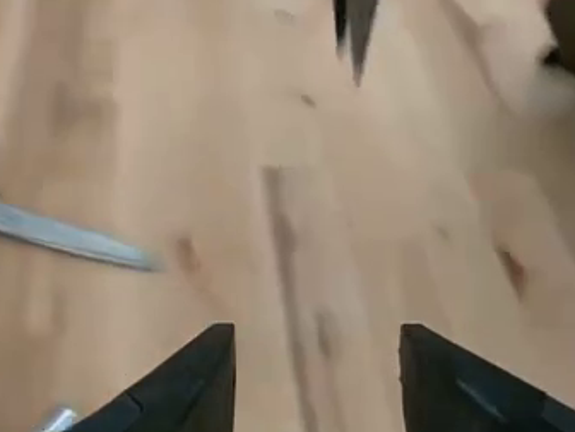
(1) Pixel <423, 242> is how far from the camera? Round it. Answer in a sentence.
Solution: The depth is 33 cm.
(2) Pixel <122, 333> is how far from the camera? Round it. Answer in a sentence.
Solution: The depth is 28 cm.
(3) Pixel <382, 199> is how far from the camera? Round it. Answer in a sentence.
Solution: The depth is 34 cm.
(4) Pixel <570, 117> is how far from the camera? Round it. Answer in a sentence.
Solution: The depth is 40 cm.
(5) Pixel <117, 366> is how far from the camera? Round it. Answer in a sentence.
Solution: The depth is 27 cm.
(6) Pixel <165, 396> is how far from the camera? Round it. Answer in a sentence.
Solution: The depth is 7 cm.
